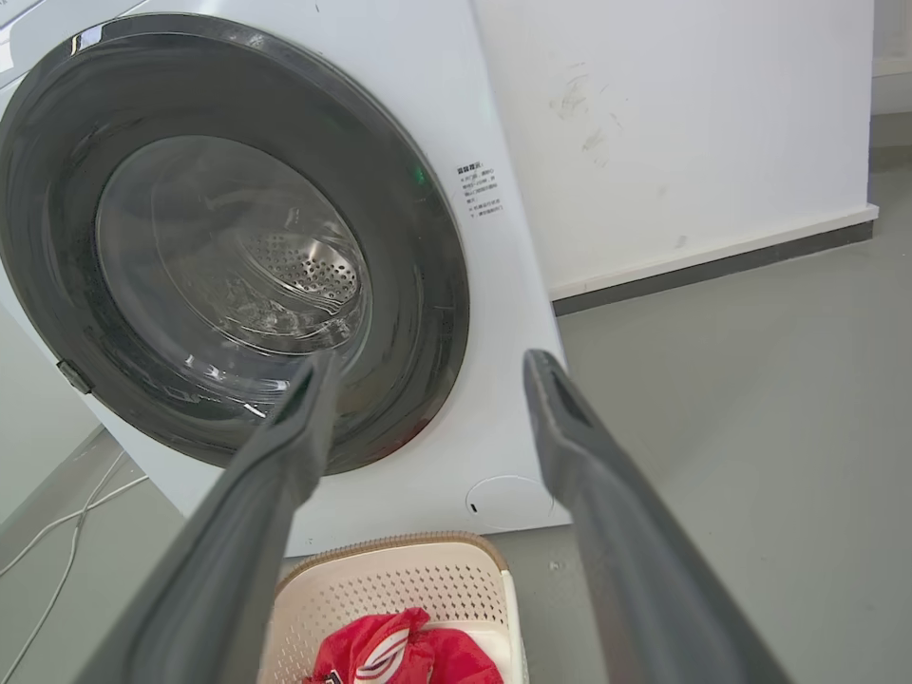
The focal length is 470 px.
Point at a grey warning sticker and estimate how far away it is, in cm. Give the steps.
Position in the image: (479, 183)
Edges: (473, 162), (486, 214)
Span in the image = sqrt((486 - 473)^2 + (214 - 162)^2) = 54 px
Physical span ≈ 4.5 cm
Distance from the camera = focal length * physical span / span in the image = 470 * 4.5 / 54 = 39.2 cm
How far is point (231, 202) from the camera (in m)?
0.495
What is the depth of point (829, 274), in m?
0.908
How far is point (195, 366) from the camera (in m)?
0.598
